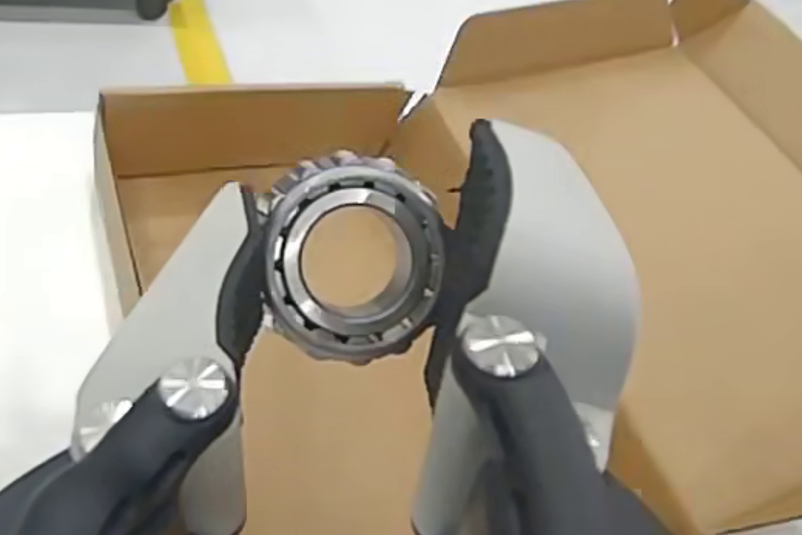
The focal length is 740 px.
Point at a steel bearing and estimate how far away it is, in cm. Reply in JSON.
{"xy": [377, 327], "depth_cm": 12.2}
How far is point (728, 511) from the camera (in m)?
0.320
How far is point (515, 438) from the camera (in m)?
0.076
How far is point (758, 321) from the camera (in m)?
0.383
